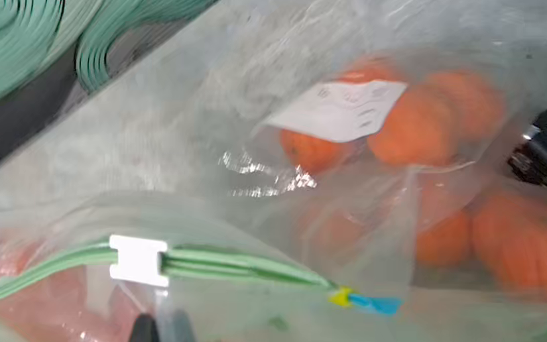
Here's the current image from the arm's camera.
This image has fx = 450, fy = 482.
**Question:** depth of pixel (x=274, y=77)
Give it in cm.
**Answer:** approximately 58.4 cm

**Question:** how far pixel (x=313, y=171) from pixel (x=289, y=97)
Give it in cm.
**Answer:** approximately 13.2 cm

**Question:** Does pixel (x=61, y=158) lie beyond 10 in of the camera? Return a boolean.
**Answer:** true

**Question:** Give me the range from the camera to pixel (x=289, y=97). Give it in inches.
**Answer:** approximately 22.3 in

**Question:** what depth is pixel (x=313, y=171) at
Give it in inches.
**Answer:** approximately 18.4 in

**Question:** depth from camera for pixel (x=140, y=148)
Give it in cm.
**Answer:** approximately 57.3 cm

